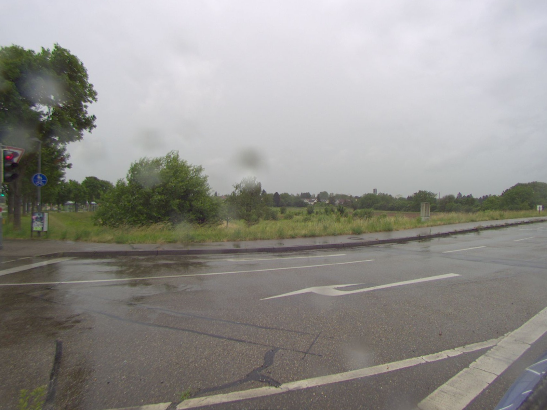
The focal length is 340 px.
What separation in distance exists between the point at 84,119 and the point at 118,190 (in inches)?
198

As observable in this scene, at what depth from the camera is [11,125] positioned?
1503 centimetres

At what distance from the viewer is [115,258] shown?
10.1 m

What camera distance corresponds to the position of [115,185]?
24.2 metres

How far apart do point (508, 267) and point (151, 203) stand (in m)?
17.6

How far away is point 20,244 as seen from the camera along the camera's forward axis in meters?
13.1

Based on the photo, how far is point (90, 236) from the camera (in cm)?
1425

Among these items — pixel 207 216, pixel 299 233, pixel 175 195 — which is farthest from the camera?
pixel 207 216

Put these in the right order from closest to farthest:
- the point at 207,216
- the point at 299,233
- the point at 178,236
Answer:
the point at 178,236
the point at 299,233
the point at 207,216

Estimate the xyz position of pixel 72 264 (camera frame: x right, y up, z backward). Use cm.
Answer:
(-540, -154, -899)

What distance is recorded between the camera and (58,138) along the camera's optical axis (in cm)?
1739

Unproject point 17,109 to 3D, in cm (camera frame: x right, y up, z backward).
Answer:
(-1199, 428, -1550)

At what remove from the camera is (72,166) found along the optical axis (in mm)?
20712

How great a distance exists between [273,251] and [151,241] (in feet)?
16.3

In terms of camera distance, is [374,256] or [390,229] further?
[390,229]

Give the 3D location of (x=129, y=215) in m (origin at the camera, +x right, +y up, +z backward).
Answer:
(-8.94, -0.61, -20.77)

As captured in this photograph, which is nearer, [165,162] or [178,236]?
[178,236]

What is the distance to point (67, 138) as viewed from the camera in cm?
1737

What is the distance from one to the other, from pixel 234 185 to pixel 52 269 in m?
40.8

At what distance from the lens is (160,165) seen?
24225mm

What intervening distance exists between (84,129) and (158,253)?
12.4 meters

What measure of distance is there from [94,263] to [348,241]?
30.2 feet

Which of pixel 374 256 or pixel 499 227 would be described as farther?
pixel 499 227
